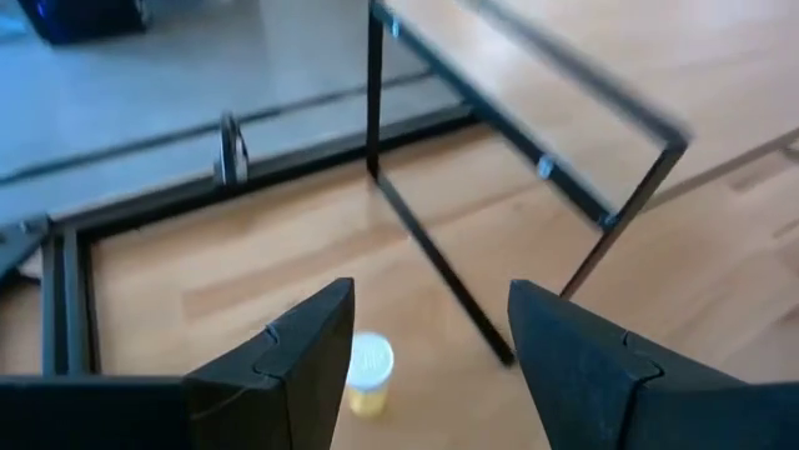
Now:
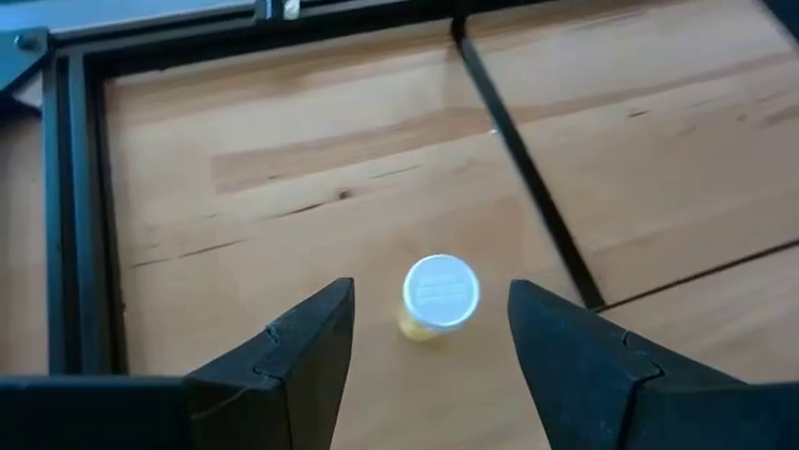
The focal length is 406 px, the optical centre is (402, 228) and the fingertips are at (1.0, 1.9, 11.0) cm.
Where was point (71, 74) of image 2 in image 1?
[66, 246]
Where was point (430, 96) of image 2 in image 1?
[357, 219]
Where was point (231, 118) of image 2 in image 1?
[197, 259]
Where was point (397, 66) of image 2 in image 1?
[329, 200]
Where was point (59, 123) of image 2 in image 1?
[55, 286]
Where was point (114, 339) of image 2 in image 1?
out of view
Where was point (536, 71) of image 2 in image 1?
[437, 187]
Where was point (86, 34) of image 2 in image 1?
[79, 214]
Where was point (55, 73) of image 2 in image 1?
[53, 247]
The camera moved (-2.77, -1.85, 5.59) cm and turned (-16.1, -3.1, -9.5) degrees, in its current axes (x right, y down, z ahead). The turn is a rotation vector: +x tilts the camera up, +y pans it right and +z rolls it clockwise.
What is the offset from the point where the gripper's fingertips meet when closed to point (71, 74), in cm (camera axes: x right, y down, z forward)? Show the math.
In image 1: (66, 246)
Lens distortion: small
Without the rotation = (66, 246) rotated by (16.1, 3.1, 9.5) degrees = (98, 77)
Shift in x = 98 - 71 = 27 px
Pixels from centre = 98 - 402 = -304 px
Depth = (focal length * move right - pixels from centre * move ahead) / shift = (406 * (-2.77) - (-304) * 5.59) / 27 = (-1124.62 - (-1699.36)) / 27 = 574.74 / 27 = 21.3 cm
Right of the camera ~ -17.6 cm
Down from the camera ~ -8.2 cm
Offset = (right, down, depth) - fingertips = (-17.6, -8.2, 21.3) - (1.0, 1.9, 11.0) = (-18.6, -10.1, 10.3) cm
Between the fingers? no
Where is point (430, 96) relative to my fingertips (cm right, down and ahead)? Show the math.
In image 1: (357, 219)
Lens distortion: small
Without the rotation = (357, 219) rotated by (16.1, 3.1, 9.5) degrees = (389, 96)
Shift in x = 389 - 430 = -41 px
Pixels from centre = 389 - 402 = -13 px
Depth = (focal length * move right - pixels from centre * move ahead) / shift = (406 * (-2.77) - (-13) * 5.59) / (-41) = (-1124.62 - (-72.67)) / (-41) = -1051.95 / (-41) = 25.7 cm
Right of the camera = (x - centre x) * depth / focal length = (430 - 402) * 25.7 / 406 = 1.8 cm
Down from the camera = (y - centre y) * depth / focal length = (96 - 228) * 25.7 / 406 = -8.4 cm
Offset = (right, down, depth) - fingertips = (1.8, -8.4, 25.7) - (1.0, 1.9, 11.0) = (0.8, -10.3, 14.7) cm
Between the fingers? no
